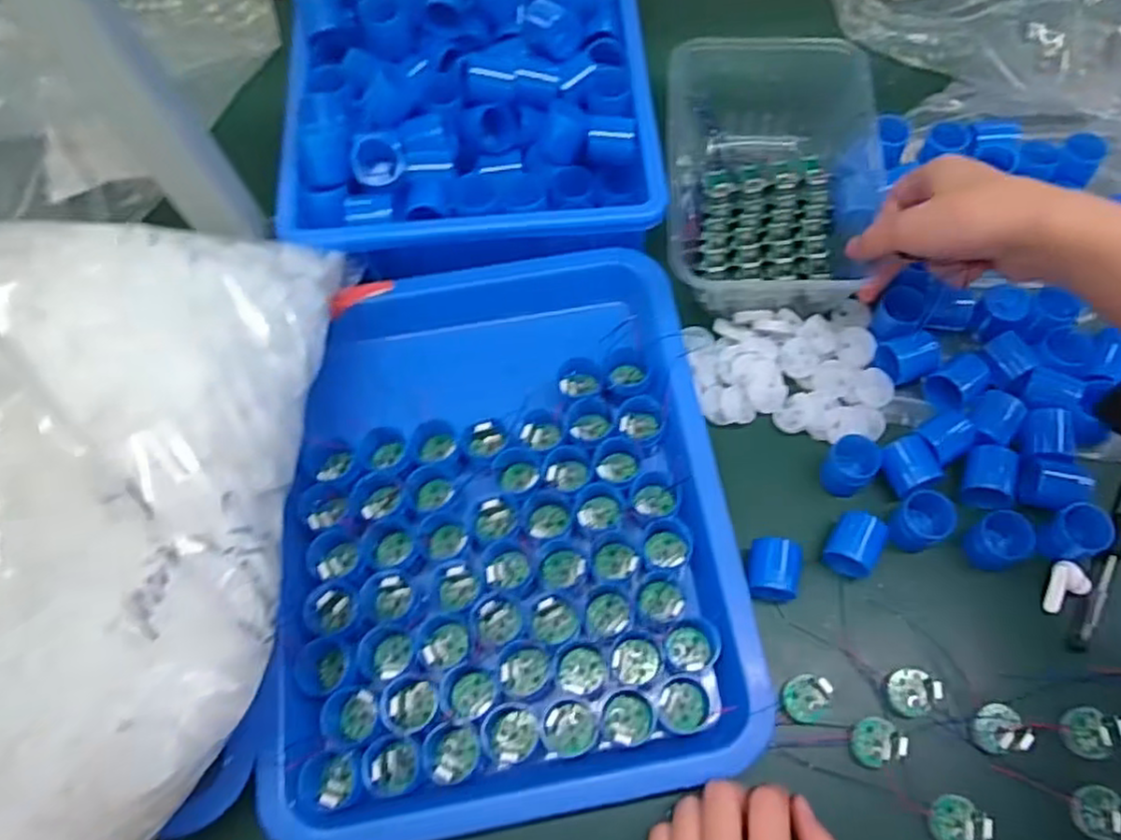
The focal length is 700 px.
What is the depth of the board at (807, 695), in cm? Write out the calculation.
Edge pixels: (780, 699), (832, 699)
Physical span ≈ 2.9 cm
Span in the image = 832 − 780 = 52 px
Distance from the camera = focal length × physical span / span in the image = 700 × 2.9 / 52 = 39.0 cm
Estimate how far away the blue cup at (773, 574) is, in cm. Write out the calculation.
Edge pixels: (773, 536), (773, 603)
Physical span ≈ 3.9 cm
Span in the image = 603 − 536 = 67 px
Distance from the camera = focal length × physical span / span in the image = 700 × 3.9 / 67 = 40.7 cm
